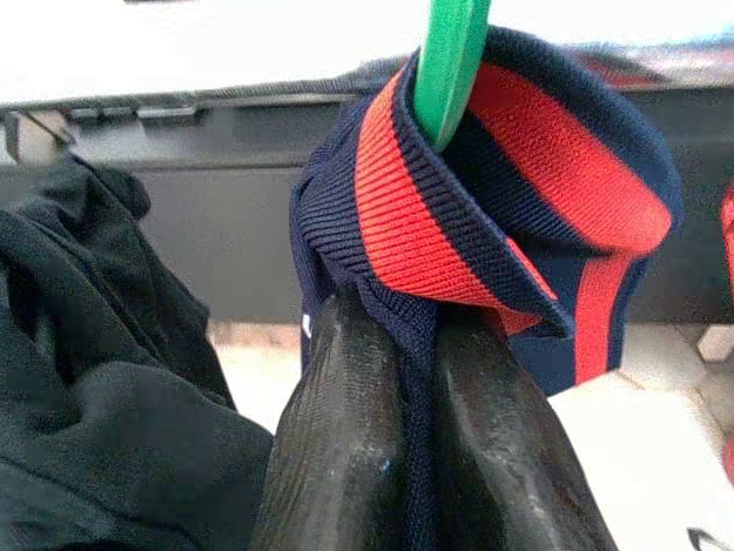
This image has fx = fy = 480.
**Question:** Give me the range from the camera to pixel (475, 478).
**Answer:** 6 centimeters

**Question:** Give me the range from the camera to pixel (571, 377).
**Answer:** 13 centimeters

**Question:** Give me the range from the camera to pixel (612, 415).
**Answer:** 89 centimeters

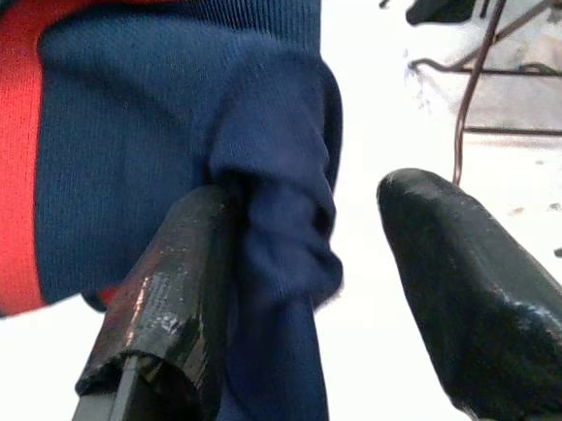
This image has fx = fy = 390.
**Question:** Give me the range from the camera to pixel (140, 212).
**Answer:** 10 centimeters

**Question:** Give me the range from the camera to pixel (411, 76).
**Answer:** 98 centimeters

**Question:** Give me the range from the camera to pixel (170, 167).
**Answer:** 10 centimeters

